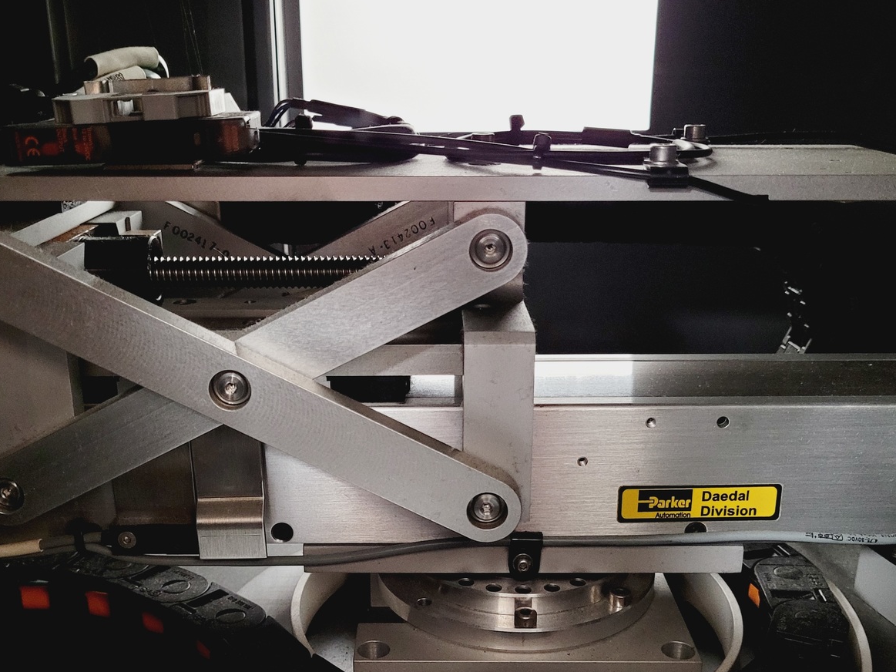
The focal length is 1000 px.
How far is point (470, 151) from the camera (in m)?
0.371
